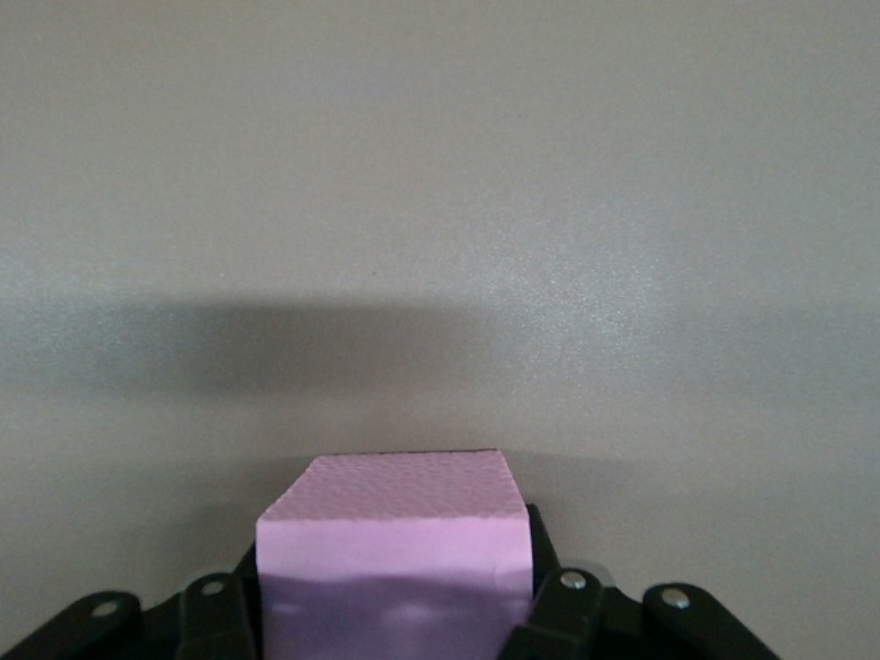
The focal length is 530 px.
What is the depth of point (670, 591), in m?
0.106
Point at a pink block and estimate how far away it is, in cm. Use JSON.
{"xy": [395, 556], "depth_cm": 11.4}
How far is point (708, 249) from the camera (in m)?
0.174
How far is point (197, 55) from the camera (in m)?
0.170
